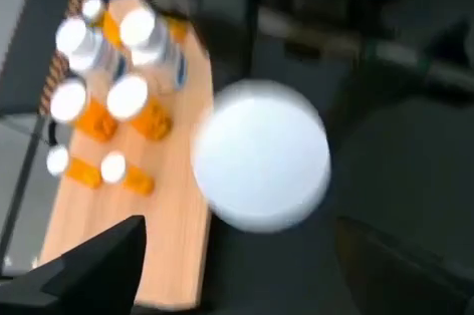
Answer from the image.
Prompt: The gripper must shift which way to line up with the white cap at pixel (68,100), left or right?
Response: That's left.

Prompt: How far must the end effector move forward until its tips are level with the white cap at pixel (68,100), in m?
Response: Estimated 0.245 metres.

